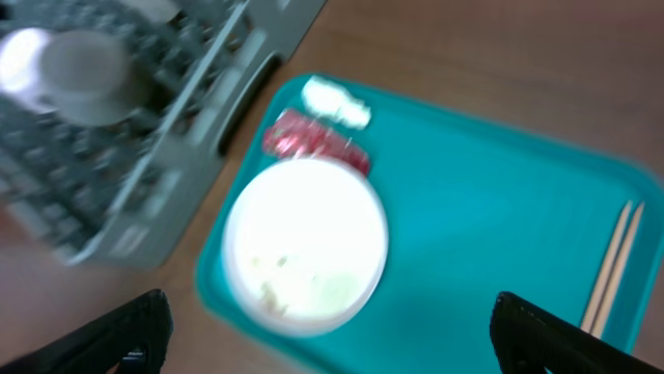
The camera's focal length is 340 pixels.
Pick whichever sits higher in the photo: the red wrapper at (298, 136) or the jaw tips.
In the photo, the red wrapper at (298, 136) appears higher than the jaw tips.
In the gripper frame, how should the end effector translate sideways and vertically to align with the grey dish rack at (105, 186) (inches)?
Shift 11 in to the left and 4 in down.
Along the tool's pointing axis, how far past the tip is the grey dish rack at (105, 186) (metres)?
0.30 m more.
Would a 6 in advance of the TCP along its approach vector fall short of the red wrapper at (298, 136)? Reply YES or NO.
YES
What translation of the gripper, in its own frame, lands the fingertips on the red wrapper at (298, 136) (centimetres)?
In the gripper frame, the offset from the fingertips to the red wrapper at (298, 136) is 4 cm to the left, 4 cm down and 31 cm forward.
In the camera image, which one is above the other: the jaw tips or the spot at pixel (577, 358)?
In the camera image, the jaw tips are above the spot at pixel (577, 358).
